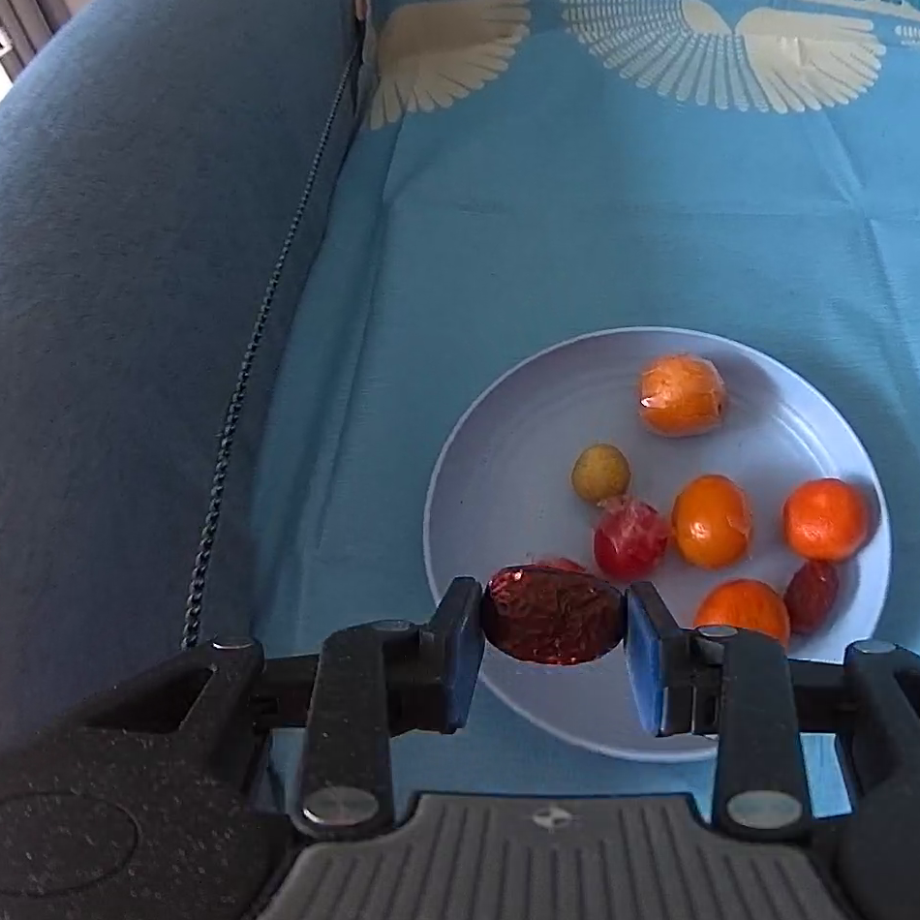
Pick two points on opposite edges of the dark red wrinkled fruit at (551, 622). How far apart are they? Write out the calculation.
Real size ≈ 1.9 cm
Edges: (545, 663), (561, 570)
Apparent size = sqrt((561 - 545)^2 + (663 - 570)^2) = 94 px
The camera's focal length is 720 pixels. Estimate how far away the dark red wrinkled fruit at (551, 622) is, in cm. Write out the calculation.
Depth = focal length * real size / apparent size = 720 * 1.9 / 94 = 14.6 cm
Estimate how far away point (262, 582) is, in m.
0.297
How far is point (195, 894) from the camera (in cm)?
4.4
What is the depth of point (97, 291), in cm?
23.7
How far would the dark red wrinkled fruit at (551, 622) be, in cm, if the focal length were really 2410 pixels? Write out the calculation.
Depth = focal length * real size / apparent size = 2410 * 1.9 / 94 = 48.7 cm
